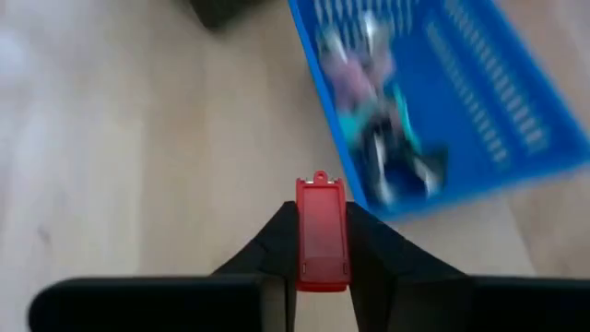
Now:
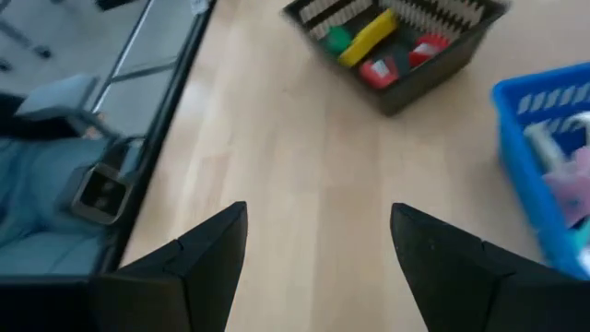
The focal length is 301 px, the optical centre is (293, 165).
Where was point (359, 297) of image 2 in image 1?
[180, 207]
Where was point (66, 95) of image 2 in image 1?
out of view
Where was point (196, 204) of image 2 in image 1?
out of view
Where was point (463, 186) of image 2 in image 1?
[279, 96]
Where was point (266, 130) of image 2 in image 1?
[78, 48]
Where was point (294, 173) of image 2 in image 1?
[113, 94]
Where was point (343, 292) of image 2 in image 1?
[165, 205]
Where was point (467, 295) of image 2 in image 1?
on the gripper
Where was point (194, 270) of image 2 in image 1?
on the gripper
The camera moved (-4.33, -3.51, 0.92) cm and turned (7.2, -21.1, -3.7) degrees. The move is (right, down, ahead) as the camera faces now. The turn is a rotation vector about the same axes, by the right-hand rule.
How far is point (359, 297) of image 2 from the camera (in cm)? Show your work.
Match in image 1: (180, 207)
Lens distortion: small
With the camera's turn undone = (180, 207) rotated by (-7.2, 21.1, 3.7) degrees = (291, 239)
Shift in x = 291 - 359 = -68 px
Pixels from centre = 291 - 293 = -2 px
Depth = (focal length * move right - pixels from centre * move ahead) / shift = (301 * (-4.33) - (-2) * 0.92) / (-68) = (-1303.33 - (-1.84)) / (-68) = -1301.49 / (-68) = 19.1 cm
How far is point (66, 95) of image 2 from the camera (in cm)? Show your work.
Match in image 1: out of view, so can't triangulate
Estimated depth ~ 61.0 cm
